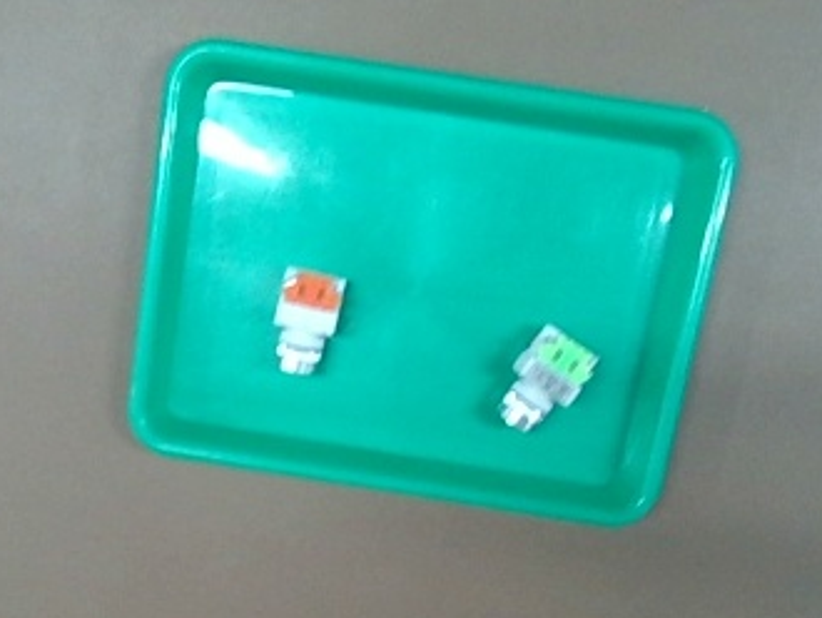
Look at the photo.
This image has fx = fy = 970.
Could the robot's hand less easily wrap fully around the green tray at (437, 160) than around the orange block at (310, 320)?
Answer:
yes
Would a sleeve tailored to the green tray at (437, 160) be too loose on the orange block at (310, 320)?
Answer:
yes
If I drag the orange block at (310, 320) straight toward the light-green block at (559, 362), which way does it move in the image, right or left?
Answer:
right
